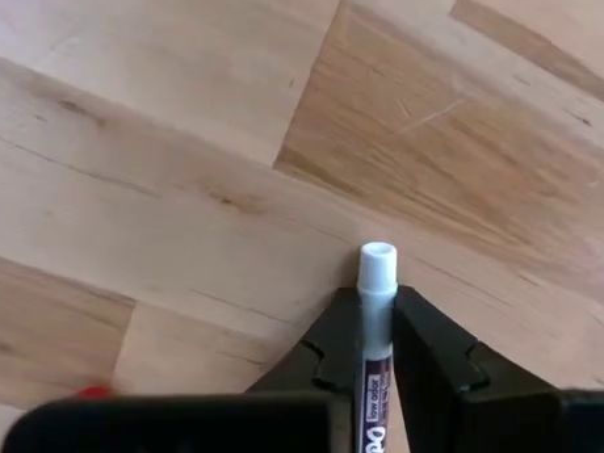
Q1. distance from camera to the surface at <107, 311>? Answer in mm.
A1. 104 mm.

Q2. Tell me how far into the scene the surface at <318, 251> sits, measured from the camera. Answer in mm.
A2. 102 mm.

Q3. Tell me how far into the scene the surface at <394, 212> sits, measured from the camera. Answer in mm.
A3. 100 mm.

Q4. The surface at <188, 334> is how far from the camera? Answer in mm.
A4. 108 mm.

